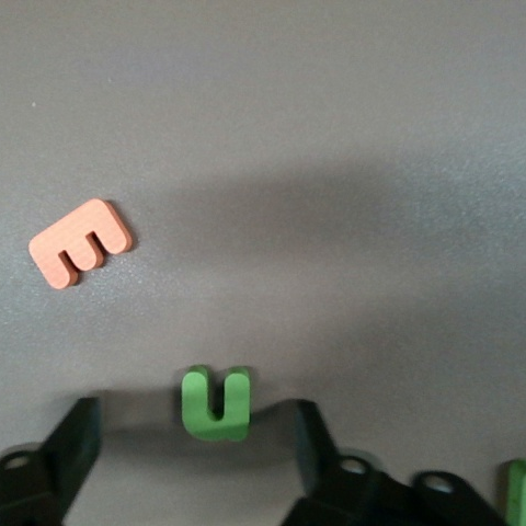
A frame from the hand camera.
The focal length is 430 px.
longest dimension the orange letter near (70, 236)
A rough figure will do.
3 centimeters.
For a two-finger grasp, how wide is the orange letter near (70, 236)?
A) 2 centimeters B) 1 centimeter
A
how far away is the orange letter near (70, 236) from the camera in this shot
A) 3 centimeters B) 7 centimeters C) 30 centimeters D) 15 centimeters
D
